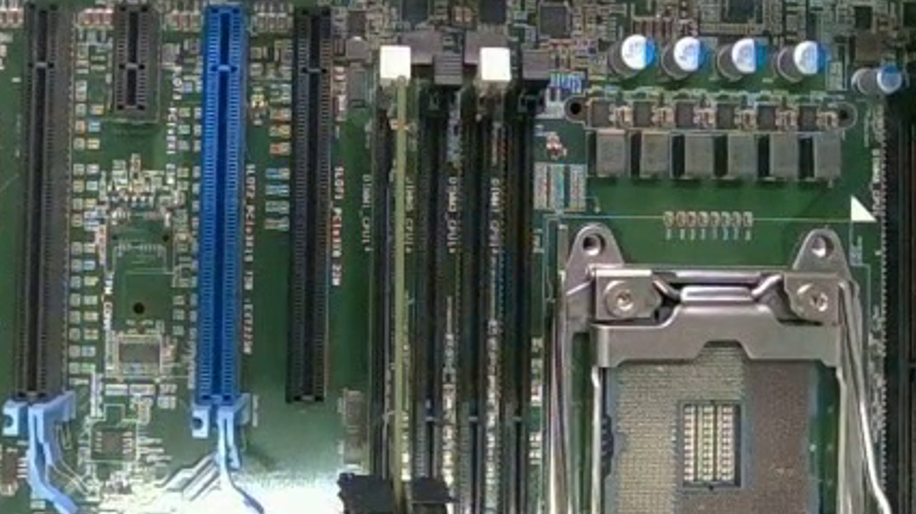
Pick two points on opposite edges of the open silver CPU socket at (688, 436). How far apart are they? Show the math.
True size ~ 7.7 cm
Opposite edges: (550, 434), (874, 440)
Size in the image = sqrt((874 - 550)**2 + (440 - 434)**2) = 324 px
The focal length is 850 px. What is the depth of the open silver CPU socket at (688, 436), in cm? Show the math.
Distance from the camera = focal length * true size / size in the image = 850 * 7.7 / 324 = 20.2 cm
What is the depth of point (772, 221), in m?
0.205
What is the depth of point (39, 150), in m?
0.199
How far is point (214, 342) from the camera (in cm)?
19.4
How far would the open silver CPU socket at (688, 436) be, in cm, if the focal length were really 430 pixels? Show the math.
Distance from the camera = focal length * true size / size in the image = 430 * 7.7 / 324 = 10.2 cm
